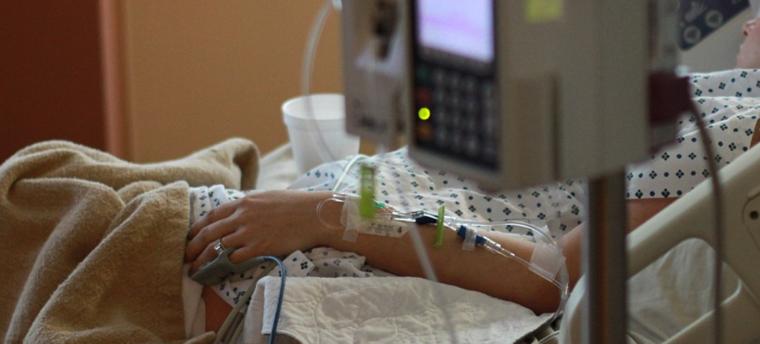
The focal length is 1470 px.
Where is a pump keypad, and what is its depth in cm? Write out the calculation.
Pixel: (457, 114)
Endpoints: (422, 62), (492, 168)
Apparent size = √((492 − 422)² + (168 − 62)²) = 127 px
Physical size ≈ 10.0 cm
Distance = focal length × physical size ÷ apparent size = 1470 × 10.0 ÷ 127 = 115.7 cm
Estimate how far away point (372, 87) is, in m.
1.226
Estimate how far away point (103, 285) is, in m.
1.720
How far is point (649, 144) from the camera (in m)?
1.182
